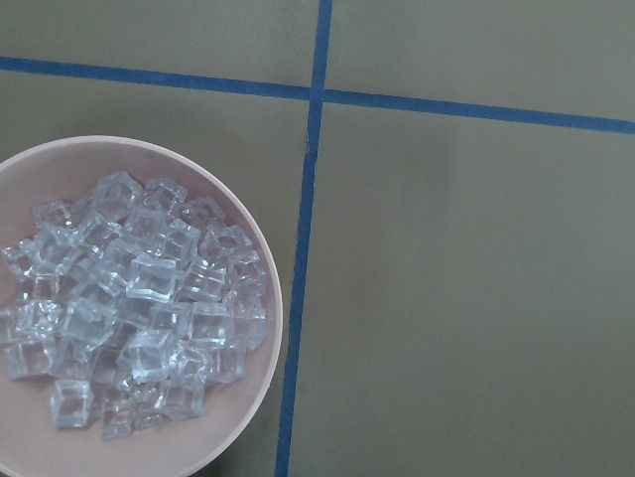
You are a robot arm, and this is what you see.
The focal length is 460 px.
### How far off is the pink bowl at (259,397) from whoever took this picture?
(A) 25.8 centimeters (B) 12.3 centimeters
A

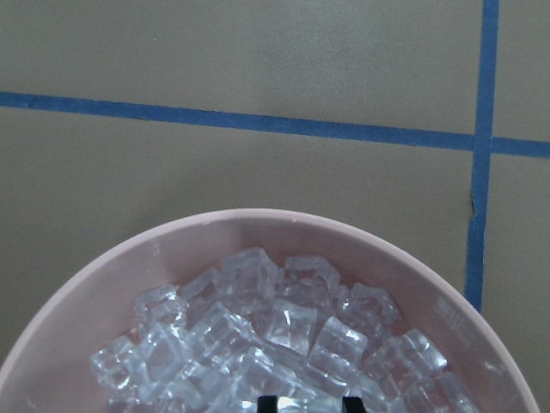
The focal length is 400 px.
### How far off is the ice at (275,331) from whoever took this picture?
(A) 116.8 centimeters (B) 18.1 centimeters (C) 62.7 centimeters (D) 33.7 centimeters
B

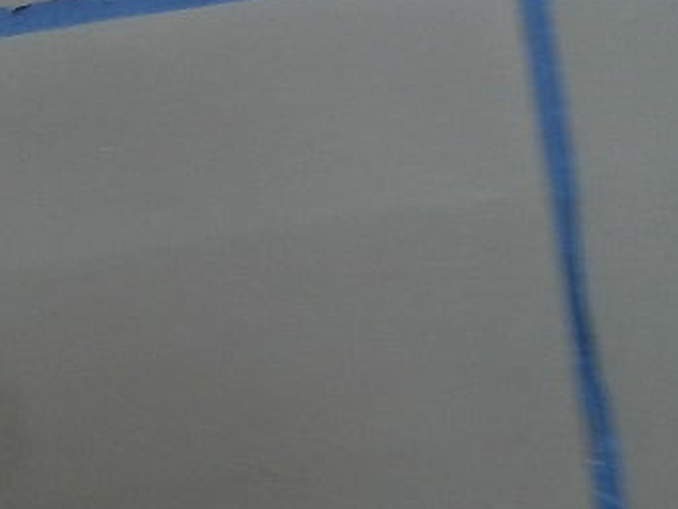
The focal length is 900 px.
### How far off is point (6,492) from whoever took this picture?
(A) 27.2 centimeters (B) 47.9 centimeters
A

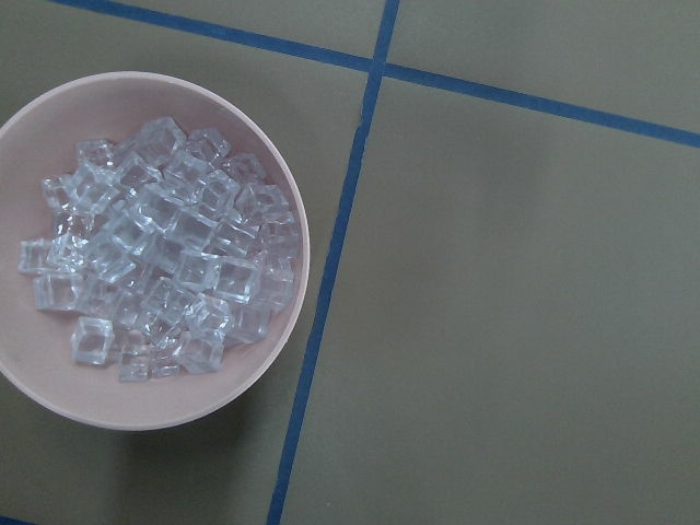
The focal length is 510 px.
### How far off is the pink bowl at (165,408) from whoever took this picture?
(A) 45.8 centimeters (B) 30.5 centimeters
B

